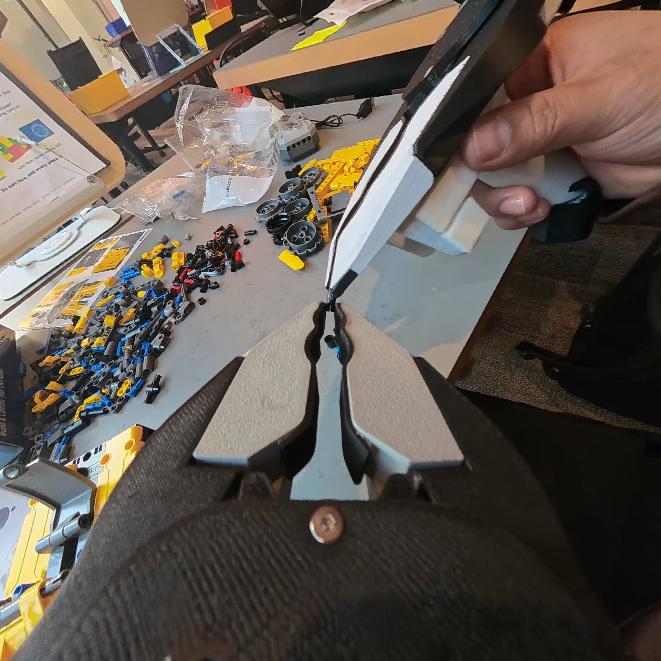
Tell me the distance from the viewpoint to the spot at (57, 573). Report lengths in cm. 13.5 cm.
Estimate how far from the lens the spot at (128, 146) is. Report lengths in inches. 63.5 in.
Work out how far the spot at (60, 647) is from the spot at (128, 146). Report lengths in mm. 2236 mm.
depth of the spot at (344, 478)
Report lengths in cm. 15.1 cm.
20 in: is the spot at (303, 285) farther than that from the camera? No.
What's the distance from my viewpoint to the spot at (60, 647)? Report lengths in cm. 4.0 cm.
